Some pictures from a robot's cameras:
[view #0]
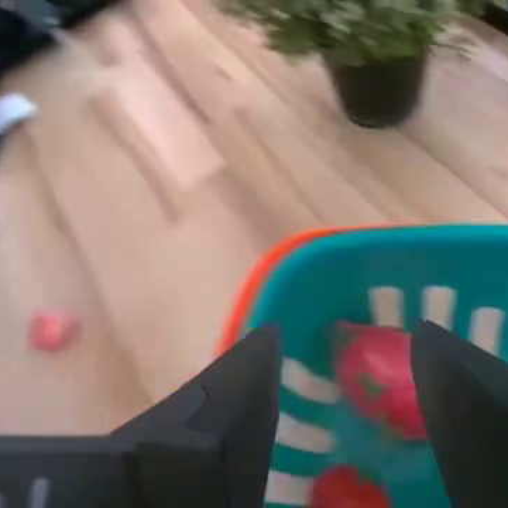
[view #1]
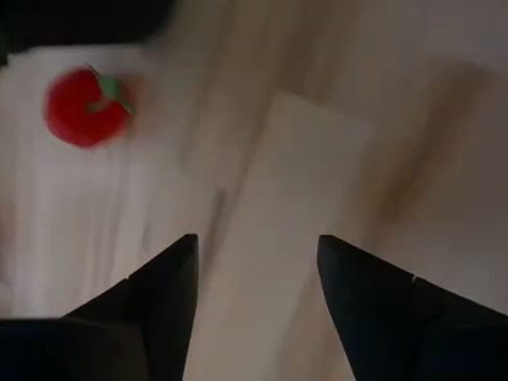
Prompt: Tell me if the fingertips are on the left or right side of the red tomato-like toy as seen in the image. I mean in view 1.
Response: right

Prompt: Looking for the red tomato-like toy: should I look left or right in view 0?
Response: right

